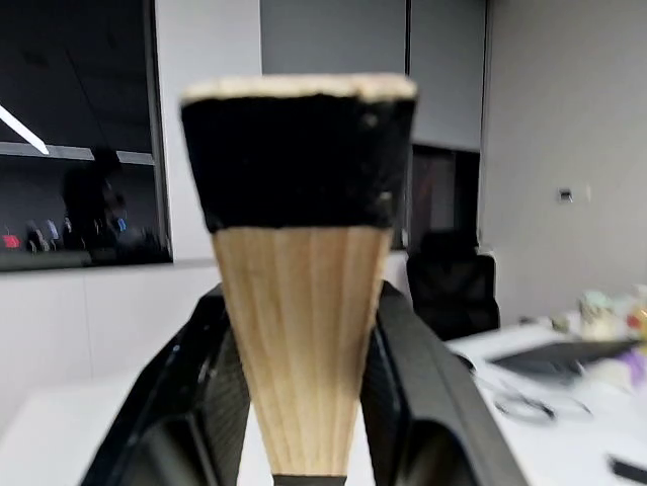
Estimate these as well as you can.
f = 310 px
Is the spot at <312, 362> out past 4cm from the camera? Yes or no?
yes
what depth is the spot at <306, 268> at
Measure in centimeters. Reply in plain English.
From where the picture was taken, the spot at <306, 268> is about 5.6cm away.
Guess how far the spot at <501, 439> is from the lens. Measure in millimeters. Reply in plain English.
The spot at <501, 439> sits 48mm from the camera.
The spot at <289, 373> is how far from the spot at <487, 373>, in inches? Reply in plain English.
The distance from the spot at <487, 373> to the spot at <289, 373> is 33.5in.
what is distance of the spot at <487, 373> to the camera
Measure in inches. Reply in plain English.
The distance between the lens and the spot at <487, 373> is 29.7in.
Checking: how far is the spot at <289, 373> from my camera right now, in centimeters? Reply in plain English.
Along the camera's viewing axis, the spot at <289, 373> is 6.8cm out.
